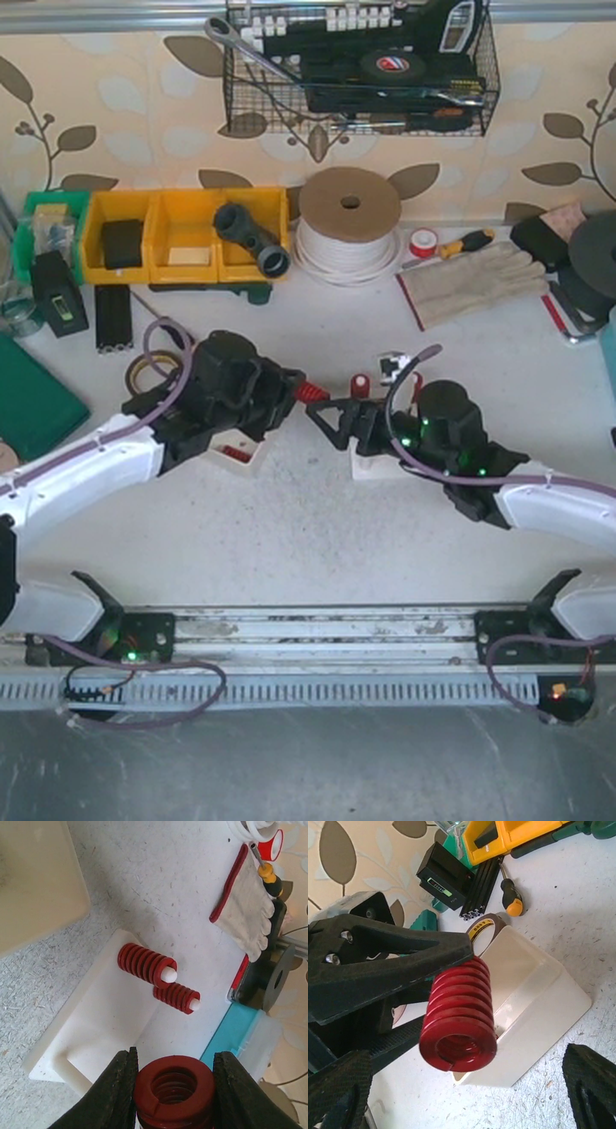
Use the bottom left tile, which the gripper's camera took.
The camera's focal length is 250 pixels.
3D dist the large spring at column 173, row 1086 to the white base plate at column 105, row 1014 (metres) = 0.18
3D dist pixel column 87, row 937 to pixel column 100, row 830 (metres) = 0.09
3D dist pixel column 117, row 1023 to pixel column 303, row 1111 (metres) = 0.58
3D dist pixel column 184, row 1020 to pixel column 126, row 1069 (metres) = 0.38
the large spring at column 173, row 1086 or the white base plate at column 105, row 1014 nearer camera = large spring
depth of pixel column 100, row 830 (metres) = 0.21
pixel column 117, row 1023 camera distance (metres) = 0.28
